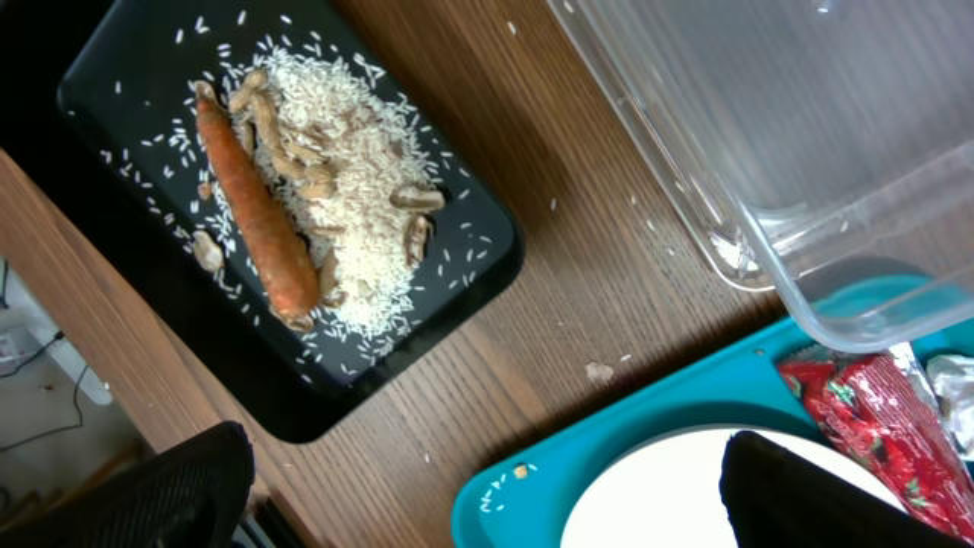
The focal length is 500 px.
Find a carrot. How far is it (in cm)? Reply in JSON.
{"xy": [279, 253], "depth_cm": 25.9}
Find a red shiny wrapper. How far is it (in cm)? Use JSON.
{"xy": [868, 410], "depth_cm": 22.7}
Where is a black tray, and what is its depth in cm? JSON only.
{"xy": [259, 356], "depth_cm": 30.4}
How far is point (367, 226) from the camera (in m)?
0.267
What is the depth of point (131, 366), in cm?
33.6
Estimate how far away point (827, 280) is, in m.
0.236
